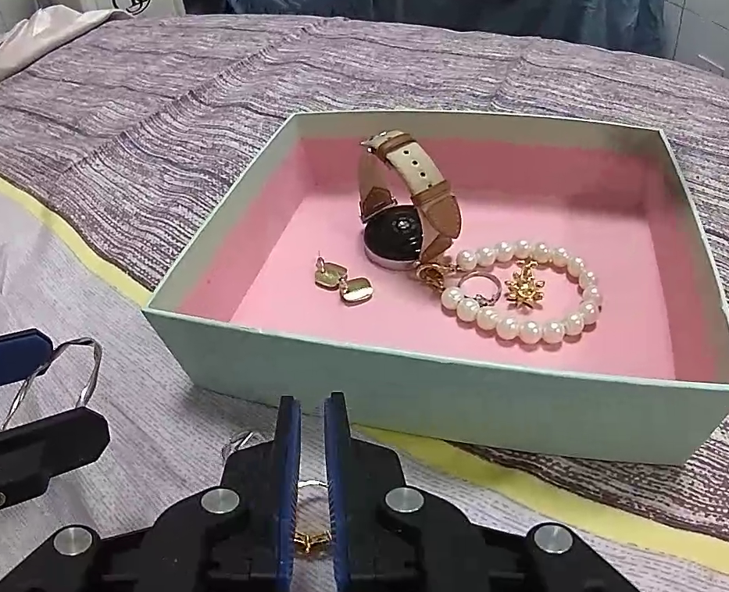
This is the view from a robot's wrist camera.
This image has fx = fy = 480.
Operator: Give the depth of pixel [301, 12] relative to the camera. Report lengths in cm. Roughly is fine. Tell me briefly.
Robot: The distance between the lens and pixel [301, 12] is 113 centimeters.
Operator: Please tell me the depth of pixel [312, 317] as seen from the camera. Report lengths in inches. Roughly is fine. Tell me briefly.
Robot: Relative to the camera, pixel [312, 317] sits at a depth of 8 inches.
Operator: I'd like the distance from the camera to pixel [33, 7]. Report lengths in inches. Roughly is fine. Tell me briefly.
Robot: From the viewpoint of this photo, pixel [33, 7] is 42 inches away.
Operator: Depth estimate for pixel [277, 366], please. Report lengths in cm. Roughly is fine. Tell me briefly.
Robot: The distance from the camera to pixel [277, 366] is 16 centimeters.
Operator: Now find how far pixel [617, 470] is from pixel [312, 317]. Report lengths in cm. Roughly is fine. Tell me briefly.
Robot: From pixel [312, 317] to pixel [617, 470] it is 14 centimeters.
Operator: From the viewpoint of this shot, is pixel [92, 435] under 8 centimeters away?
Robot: No
